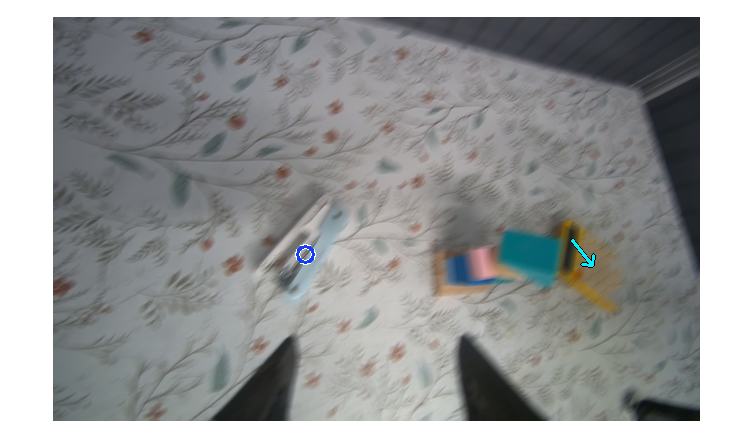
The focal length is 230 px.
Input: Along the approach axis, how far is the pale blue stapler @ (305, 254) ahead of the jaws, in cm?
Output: ~12.7 centimetres.
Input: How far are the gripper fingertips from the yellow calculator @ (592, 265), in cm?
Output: ~43.2 centimetres.
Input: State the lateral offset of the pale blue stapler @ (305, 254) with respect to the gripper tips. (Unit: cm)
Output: Left: 6.9 centimetres.
